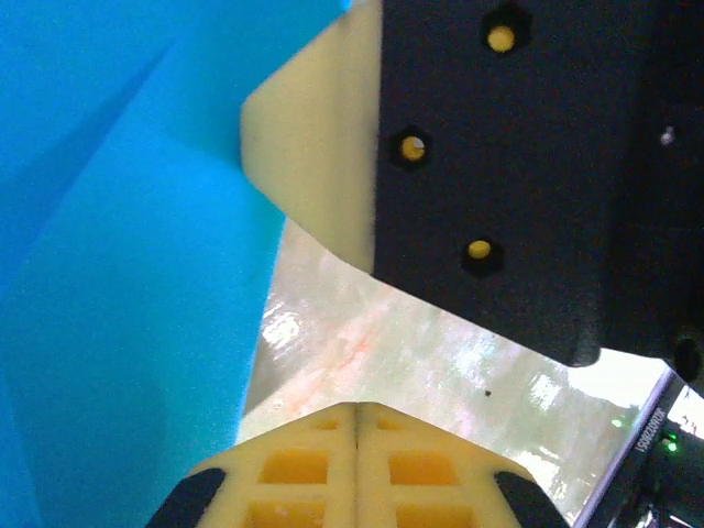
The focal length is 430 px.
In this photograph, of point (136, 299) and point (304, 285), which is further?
point (304, 285)

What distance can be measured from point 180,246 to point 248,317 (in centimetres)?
2.2

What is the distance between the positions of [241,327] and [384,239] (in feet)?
0.16

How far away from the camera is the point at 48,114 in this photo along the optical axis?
67 millimetres

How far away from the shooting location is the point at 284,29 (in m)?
0.09

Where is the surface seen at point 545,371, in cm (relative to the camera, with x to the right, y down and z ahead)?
(8.8, 4.9, 19.6)

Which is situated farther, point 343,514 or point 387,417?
point 387,417

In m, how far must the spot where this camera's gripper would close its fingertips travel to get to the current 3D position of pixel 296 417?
0.02

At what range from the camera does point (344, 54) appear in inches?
2.18

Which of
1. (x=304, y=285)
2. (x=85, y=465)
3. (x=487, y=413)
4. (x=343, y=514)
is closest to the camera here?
(x=343, y=514)

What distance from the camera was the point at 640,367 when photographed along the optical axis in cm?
29.1

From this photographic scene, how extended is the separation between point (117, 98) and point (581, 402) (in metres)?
0.25

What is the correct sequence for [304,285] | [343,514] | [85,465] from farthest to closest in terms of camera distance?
[304,285], [85,465], [343,514]

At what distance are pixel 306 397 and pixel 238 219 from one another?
0.162 feet

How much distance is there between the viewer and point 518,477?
62 mm

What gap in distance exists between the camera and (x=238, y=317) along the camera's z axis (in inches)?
3.69

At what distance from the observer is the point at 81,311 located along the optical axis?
7.5 centimetres

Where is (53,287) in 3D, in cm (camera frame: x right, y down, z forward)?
(-5.0, 0.4, 7.1)

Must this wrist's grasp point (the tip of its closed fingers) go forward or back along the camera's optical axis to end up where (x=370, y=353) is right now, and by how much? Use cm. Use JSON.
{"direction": "forward", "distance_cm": 2.7}

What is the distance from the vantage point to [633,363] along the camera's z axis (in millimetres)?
279

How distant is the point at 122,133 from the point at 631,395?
0.33 m

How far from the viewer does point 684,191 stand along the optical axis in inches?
2.18

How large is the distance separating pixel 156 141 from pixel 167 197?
10mm

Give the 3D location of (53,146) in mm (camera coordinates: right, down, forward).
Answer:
(-47, -18, 68)

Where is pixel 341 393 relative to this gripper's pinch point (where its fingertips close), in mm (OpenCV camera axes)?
(-4, 5, 22)

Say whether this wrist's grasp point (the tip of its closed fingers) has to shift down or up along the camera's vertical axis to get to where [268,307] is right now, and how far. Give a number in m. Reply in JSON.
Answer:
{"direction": "up", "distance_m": 0.020}

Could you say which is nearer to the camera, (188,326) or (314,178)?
(314,178)
